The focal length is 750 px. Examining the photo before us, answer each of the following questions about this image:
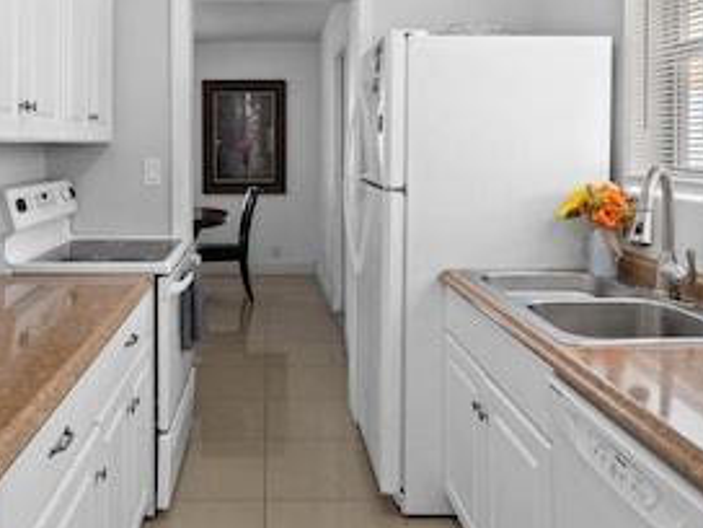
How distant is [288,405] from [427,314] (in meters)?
1.37

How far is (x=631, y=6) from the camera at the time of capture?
2.76m

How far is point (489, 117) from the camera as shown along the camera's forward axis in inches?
106

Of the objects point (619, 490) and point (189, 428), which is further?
point (189, 428)

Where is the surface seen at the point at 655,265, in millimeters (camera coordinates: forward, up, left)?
(2553, 13, -954)

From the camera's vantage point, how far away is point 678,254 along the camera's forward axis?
99.2 inches

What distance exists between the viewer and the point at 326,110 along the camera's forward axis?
6.63 m

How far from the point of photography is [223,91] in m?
7.33

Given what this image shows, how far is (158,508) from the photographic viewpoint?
274 cm

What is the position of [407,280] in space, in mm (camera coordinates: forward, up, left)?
(2786, -48, -187)

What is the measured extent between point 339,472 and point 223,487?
485 millimetres

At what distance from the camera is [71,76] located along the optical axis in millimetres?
2538

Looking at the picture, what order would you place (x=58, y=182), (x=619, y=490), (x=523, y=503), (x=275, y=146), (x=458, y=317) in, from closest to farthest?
1. (x=619, y=490)
2. (x=523, y=503)
3. (x=458, y=317)
4. (x=58, y=182)
5. (x=275, y=146)

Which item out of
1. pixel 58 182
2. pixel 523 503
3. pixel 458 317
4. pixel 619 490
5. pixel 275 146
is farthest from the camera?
pixel 275 146

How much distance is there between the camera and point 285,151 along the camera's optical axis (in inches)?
295

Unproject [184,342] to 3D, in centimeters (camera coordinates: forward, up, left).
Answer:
(306, -31, 69)

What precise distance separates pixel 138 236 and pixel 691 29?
2.33 meters

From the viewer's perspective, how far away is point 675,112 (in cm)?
261

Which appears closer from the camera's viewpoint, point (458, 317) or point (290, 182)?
point (458, 317)

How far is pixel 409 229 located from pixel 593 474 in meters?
1.30

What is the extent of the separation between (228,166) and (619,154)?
16.8ft

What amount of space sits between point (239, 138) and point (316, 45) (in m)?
1.23

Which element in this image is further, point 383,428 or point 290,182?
point 290,182
